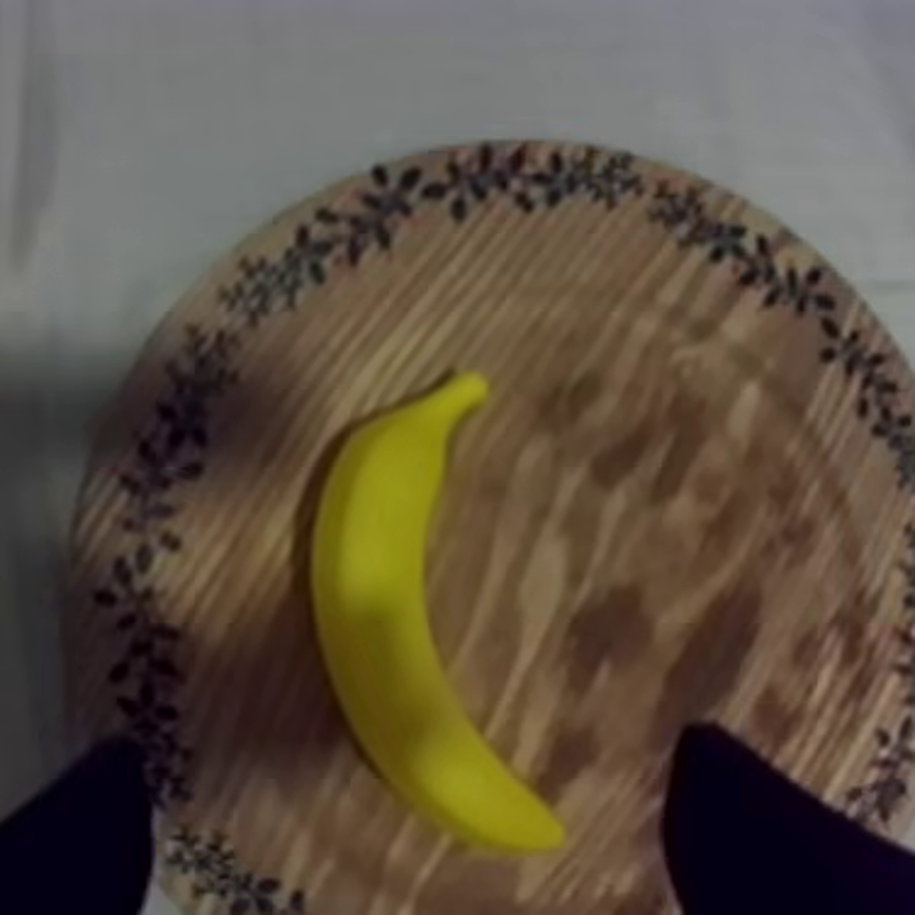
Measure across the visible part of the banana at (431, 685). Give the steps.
Physical span ≈ 14.2 cm
Endpoints: (385, 414), (458, 836)
Span in the image = √((458 - 385)² + (836 - 414)²) = 428 px
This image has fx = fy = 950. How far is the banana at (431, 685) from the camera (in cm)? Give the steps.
Distance = focal length · physical span / span in the image = 950 · 14.2 / 428 = 31.5 cm
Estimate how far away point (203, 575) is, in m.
0.313
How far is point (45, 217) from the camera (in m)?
0.327
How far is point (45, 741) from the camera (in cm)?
30.3
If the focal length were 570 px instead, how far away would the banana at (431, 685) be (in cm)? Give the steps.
Distance = focal length · physical span / span in the image = 570 · 14.2 / 428 = 18.9 cm
